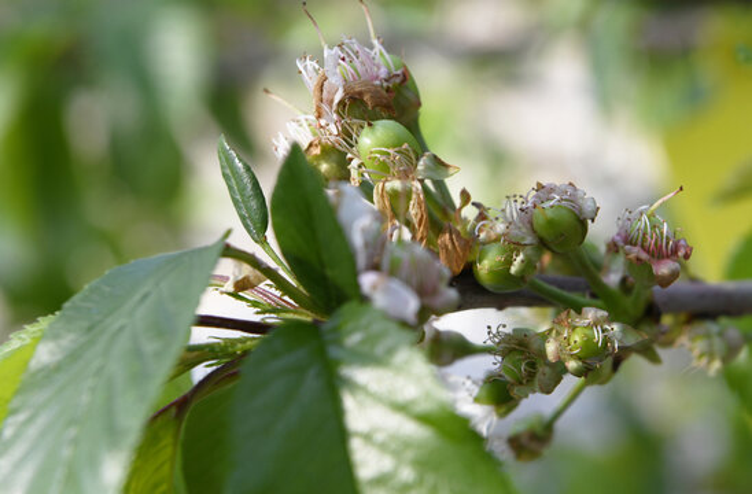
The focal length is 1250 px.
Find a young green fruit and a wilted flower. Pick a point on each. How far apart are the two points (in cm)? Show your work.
Young green fruit: at (404, 92), depth ≈ 18.9 cm
Wilted flower: at (391, 262), depth ≈ 15.0 cm
Gap across the image ≈ 2.5 cm
Depth gap = 18.9 - 15.0 = 3.9 cm
Distance = √(gap across the image² + depth gap²) = √(2.5² + 3.9²) = 4.6 cm
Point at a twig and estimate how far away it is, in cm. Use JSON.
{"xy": [232, 324], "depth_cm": 16.9}
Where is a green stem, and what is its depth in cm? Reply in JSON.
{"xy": [273, 277], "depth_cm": 16.5}
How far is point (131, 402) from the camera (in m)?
0.134
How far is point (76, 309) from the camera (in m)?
0.150
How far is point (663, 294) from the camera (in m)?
0.207
